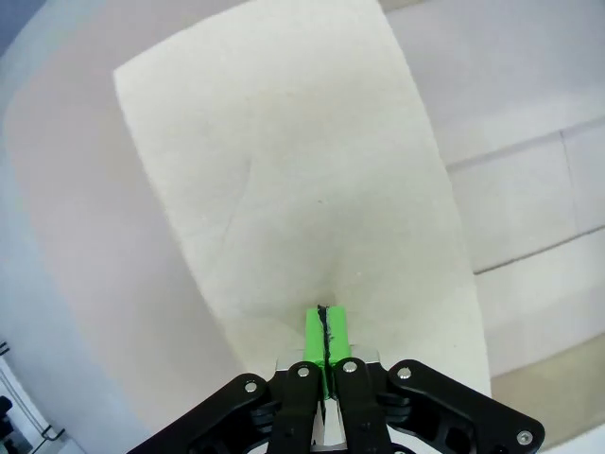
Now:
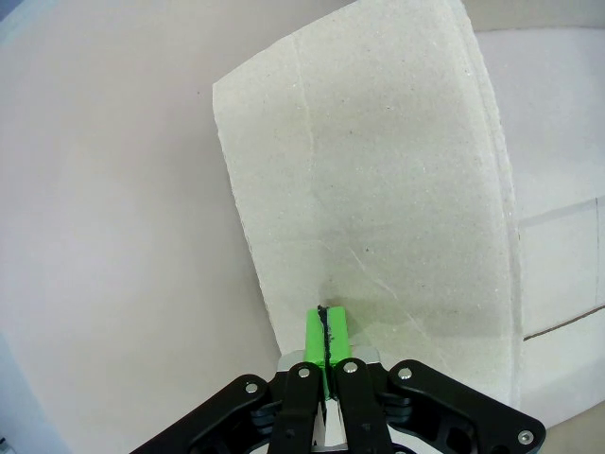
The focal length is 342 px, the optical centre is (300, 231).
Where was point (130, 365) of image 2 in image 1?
[179, 311]
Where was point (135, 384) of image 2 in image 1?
[184, 327]
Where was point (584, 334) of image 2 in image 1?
[570, 259]
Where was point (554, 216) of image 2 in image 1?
[517, 149]
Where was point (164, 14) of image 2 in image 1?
[175, 26]
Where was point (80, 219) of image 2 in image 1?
[130, 195]
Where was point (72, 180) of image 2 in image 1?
[120, 164]
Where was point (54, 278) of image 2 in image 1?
[111, 247]
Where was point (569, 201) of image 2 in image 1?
[531, 135]
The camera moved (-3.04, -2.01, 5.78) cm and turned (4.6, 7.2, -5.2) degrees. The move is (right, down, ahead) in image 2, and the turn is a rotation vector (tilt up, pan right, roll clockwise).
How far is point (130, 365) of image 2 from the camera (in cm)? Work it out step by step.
In image 1: (179, 311)
Lens distortion: too large to triangulate
Depth by eye: about 25.8 cm
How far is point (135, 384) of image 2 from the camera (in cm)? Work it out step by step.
In image 1: (184, 327)
Lens distortion: too large to triangulate
Depth by eye: about 26.3 cm
